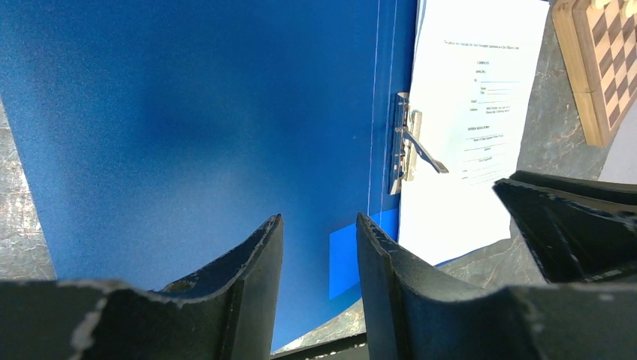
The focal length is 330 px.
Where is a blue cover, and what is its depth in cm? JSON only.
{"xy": [197, 109], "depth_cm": 21.1}
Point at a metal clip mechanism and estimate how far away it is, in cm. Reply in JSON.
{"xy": [408, 148], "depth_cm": 31.7}
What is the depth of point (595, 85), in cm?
44.9
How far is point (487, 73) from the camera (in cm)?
35.3
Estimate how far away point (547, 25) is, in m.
0.39
